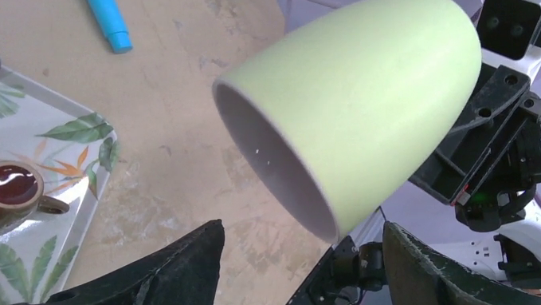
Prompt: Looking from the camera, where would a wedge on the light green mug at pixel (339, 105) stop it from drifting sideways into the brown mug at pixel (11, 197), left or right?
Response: Left

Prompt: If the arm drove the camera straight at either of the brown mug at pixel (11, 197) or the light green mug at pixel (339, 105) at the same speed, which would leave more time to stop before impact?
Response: The brown mug

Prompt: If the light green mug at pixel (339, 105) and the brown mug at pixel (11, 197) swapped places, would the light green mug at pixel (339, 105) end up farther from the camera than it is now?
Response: Yes

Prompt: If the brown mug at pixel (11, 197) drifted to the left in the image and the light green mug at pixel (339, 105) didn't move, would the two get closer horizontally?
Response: No

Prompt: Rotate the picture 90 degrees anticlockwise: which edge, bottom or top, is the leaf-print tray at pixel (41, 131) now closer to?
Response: Bottom

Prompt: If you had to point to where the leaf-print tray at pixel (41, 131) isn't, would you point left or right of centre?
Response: Right

